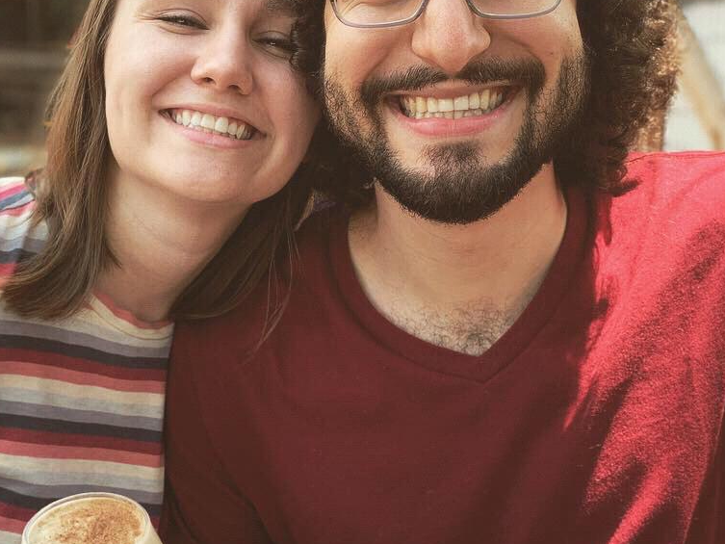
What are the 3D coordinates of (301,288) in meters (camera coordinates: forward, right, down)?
(1.73, -0.10, 0.03)

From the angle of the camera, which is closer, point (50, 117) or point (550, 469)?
point (550, 469)

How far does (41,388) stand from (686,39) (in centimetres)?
187

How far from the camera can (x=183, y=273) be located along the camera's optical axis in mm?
1706

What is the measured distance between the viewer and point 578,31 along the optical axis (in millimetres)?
1704

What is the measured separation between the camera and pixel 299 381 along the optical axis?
162 cm

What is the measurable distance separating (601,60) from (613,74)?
3 cm

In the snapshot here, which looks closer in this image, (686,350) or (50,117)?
(686,350)

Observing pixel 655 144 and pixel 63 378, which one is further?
pixel 655 144

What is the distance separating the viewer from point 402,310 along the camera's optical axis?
168 cm

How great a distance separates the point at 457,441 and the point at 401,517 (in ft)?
0.45

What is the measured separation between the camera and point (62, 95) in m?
1.81

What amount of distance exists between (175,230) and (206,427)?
30 cm

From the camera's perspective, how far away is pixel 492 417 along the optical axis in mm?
1549

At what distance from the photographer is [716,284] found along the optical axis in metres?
1.58

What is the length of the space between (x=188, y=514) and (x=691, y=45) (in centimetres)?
224

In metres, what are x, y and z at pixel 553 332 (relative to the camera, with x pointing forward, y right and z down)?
(1.58, 0.27, 0.09)

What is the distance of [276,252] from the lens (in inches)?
70.4

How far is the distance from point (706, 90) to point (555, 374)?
2.48 meters

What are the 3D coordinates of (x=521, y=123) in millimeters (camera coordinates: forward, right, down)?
(1627, 233, -220)

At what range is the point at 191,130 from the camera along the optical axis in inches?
63.1
